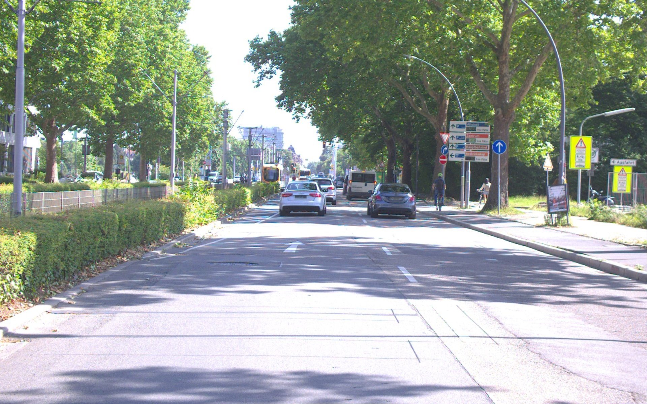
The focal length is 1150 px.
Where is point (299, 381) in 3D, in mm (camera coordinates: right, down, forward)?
(-158, 1317, 8347)

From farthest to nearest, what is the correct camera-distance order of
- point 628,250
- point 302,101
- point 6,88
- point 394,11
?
1. point 302,101
2. point 6,88
3. point 394,11
4. point 628,250

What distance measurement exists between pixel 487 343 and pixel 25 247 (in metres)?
5.02

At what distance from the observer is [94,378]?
832cm

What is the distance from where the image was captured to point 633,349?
10.6m

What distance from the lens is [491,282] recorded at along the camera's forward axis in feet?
55.7

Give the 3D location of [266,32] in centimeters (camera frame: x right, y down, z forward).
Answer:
(-361, -1092, 7648)

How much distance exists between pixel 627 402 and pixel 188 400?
3.04m

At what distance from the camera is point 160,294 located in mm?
13831

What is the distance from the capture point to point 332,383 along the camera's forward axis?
27.4 feet

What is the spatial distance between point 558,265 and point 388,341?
11822mm

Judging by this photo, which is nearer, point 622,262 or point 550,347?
point 550,347

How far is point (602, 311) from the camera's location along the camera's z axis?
13.8 metres

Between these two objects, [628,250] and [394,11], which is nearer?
[628,250]

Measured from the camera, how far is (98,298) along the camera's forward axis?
526 inches

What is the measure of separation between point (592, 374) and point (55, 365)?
418 centimetres

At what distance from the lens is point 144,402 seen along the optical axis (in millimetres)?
7498

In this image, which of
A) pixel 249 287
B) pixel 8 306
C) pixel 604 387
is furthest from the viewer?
pixel 249 287

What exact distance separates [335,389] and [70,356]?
2454 millimetres

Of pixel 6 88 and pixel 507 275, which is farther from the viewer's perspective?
pixel 6 88

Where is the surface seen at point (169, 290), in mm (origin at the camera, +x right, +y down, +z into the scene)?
(-1868, 1134, 14197)

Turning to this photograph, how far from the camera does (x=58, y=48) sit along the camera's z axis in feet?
236

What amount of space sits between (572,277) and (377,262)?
321 centimetres
